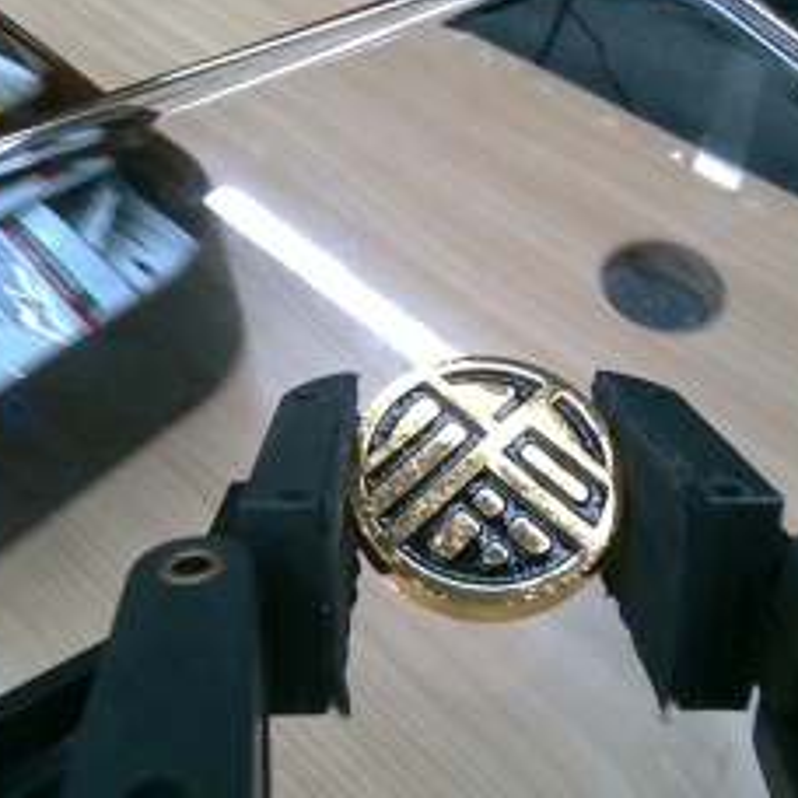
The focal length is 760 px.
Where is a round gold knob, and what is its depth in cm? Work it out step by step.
Pixel: (484, 495)
Edge pixels: (484, 358), (484, 617)
Size in pixels = 617 − 358 = 259 px
Actual size ≈ 3.2 cm
Distance = focal length × actual size ÷ size in pixels = 760 × 3.2 ÷ 259 = 9.4 cm
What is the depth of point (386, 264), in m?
0.311
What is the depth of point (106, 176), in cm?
26.8
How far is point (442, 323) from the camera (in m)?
0.295
